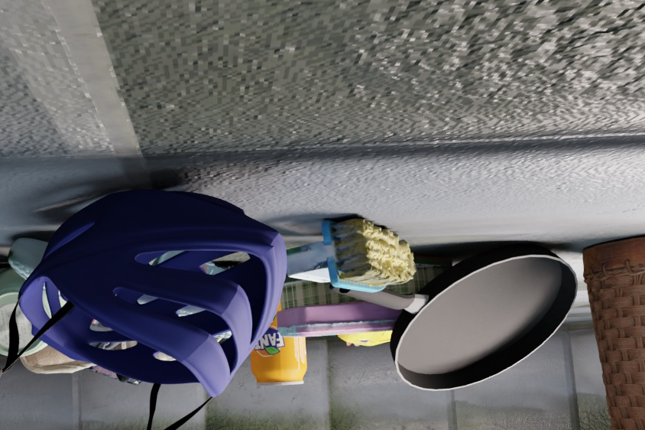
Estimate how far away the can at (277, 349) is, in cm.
100.1
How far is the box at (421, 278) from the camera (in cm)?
87.6
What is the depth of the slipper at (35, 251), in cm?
62.5
